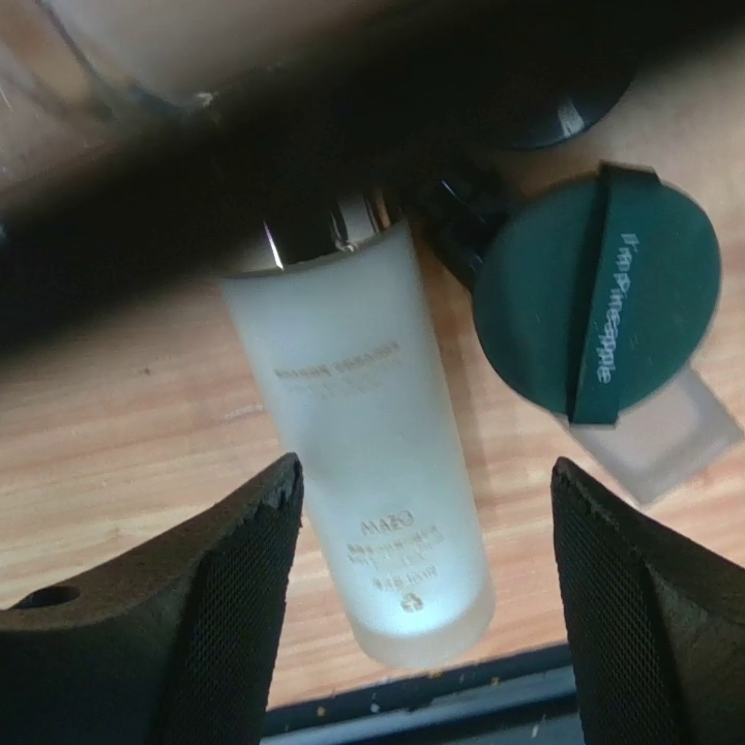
**Suppose someone nudged the pale flat tube farther from the gripper. In the camera's view, would it shift right or left?**
right

**With x increasing rightward in the image, would sorting the list [the pale flat tube, the frosted cream bottle located at (x=365, y=450)] by ascending x leave it unchanged?**
no

**After rotating the image 180 degrees, does the frosted cream bottle located at (x=365, y=450) appear to the left of the dark green disc?**
no

